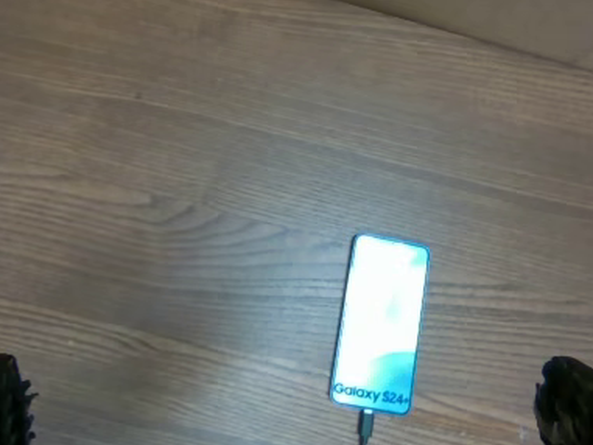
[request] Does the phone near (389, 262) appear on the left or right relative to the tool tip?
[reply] right
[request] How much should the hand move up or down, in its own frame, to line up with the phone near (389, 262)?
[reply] down 190 mm
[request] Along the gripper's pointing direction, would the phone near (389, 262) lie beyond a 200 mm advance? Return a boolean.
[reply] true
